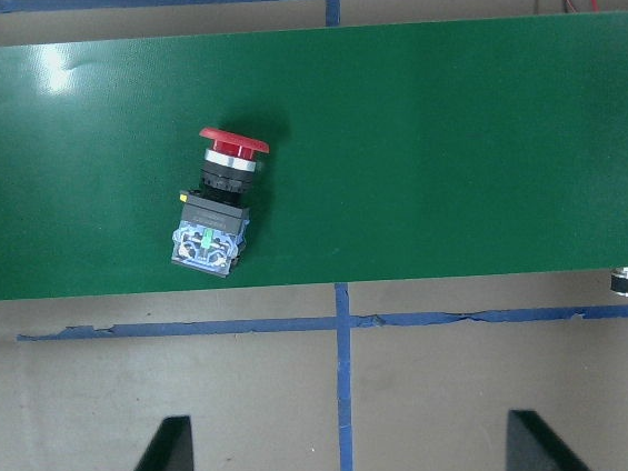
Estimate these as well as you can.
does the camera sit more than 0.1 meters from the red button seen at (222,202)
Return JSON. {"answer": true}
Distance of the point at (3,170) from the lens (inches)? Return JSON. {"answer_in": 12.0}
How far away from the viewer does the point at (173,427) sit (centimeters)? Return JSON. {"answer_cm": 13.5}
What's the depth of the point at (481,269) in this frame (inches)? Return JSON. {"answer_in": 12.3}
